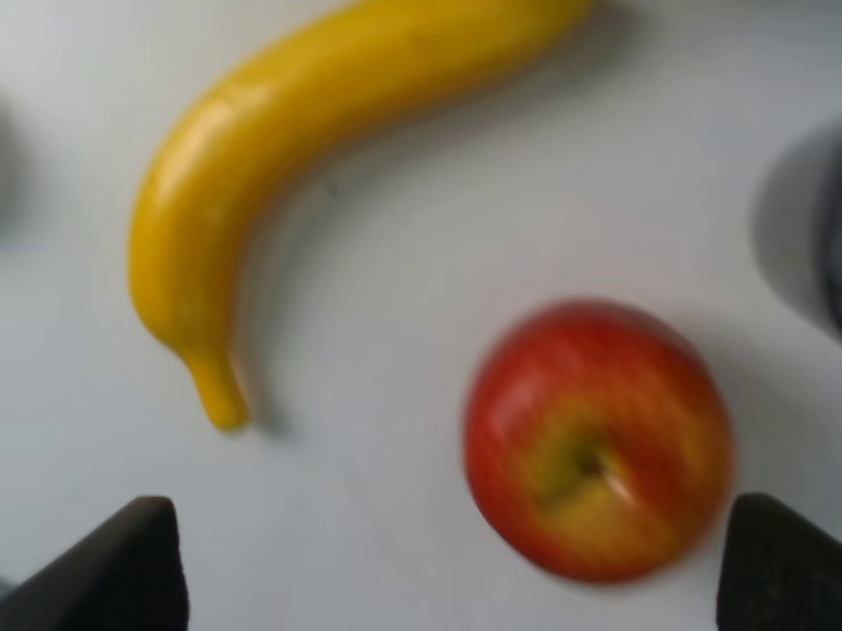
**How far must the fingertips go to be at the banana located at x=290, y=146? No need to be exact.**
18 cm

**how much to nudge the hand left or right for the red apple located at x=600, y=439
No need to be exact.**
5 cm right

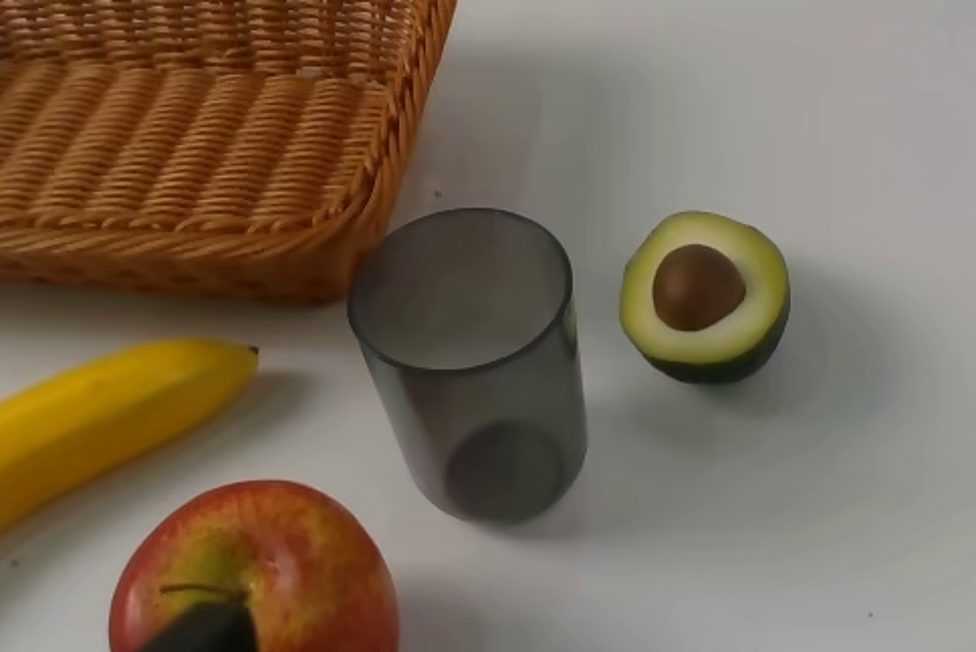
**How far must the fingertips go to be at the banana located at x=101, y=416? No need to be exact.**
37 cm

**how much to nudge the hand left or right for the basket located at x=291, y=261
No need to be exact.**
13 cm left

